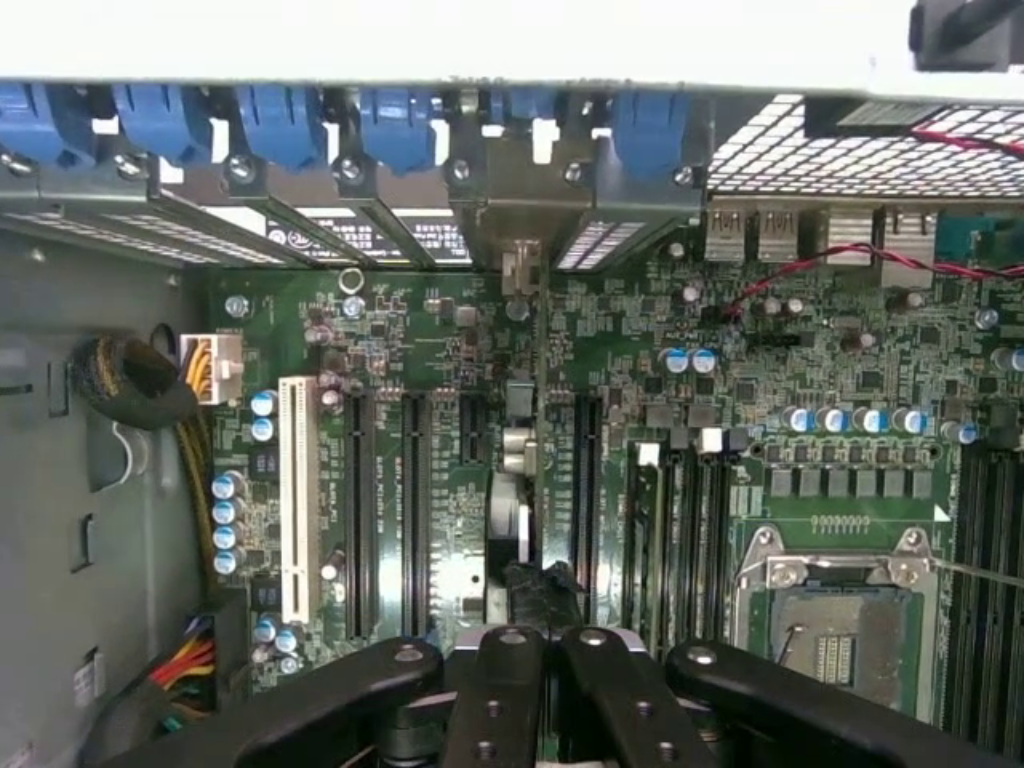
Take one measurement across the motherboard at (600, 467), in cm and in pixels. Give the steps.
Actual size ≈ 27.4 cm
Opposite edges: (215, 449), (961, 485)
Size in the image = √((961 - 215)² + (485 - 449)²) = 747 px
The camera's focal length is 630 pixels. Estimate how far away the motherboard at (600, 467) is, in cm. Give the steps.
Depth = focal length · actual size / size in the image = 630 · 27.4 / 747 = 23.1 cm
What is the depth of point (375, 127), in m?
0.10
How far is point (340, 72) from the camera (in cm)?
7.3
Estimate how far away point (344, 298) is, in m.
0.22
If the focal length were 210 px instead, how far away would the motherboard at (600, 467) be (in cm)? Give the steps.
Depth = focal length · actual size / size in the image = 210 · 27.4 / 747 = 7.7 cm
